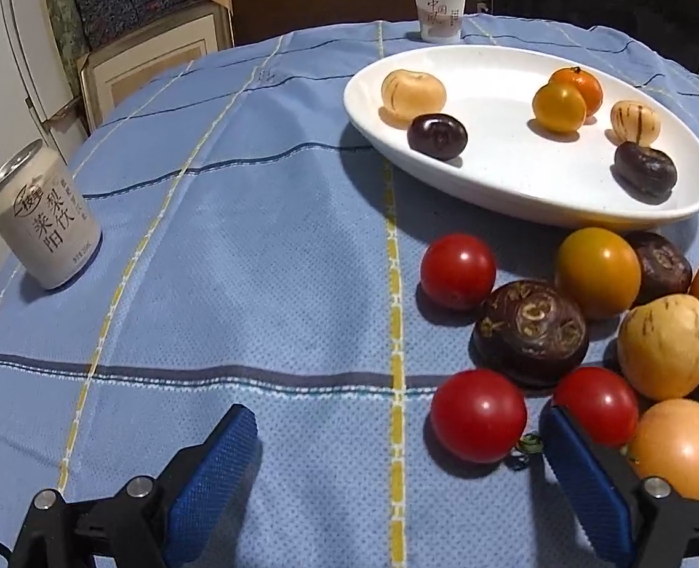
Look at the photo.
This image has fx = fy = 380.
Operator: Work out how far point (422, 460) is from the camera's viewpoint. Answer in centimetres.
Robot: 11.5 cm.
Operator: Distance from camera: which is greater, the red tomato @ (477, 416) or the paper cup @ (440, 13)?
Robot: The paper cup.
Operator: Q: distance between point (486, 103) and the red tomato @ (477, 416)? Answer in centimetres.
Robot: About 24.9 cm, straight-line.
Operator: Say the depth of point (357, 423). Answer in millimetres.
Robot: The camera is 126 mm from point (357, 423).
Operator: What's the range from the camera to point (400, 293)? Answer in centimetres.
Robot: 15.9 cm from the camera.
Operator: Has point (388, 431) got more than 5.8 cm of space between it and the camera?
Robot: Yes.
